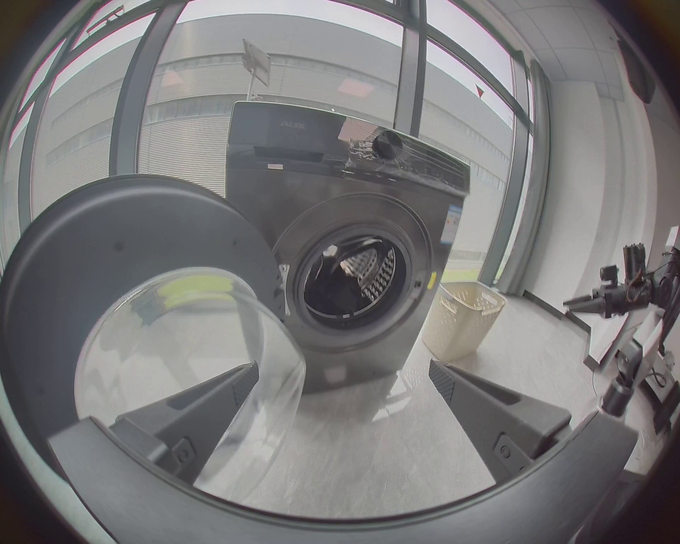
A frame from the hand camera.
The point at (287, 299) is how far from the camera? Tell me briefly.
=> In this image, the depth of the point at (287, 299) is roughly 41.7 centimeters.
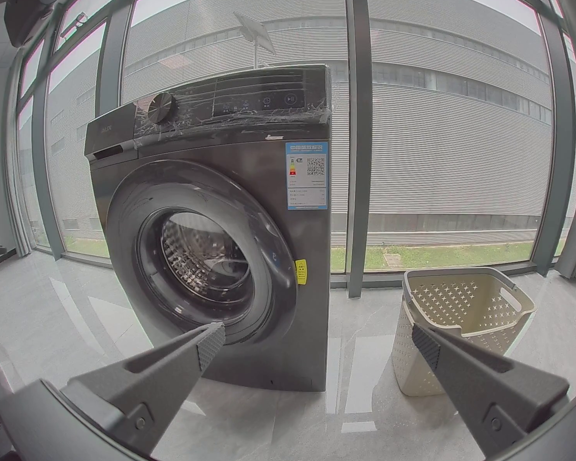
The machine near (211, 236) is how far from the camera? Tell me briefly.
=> In this image, the depth of the machine near (211, 236) is roughly 47.2 centimeters.
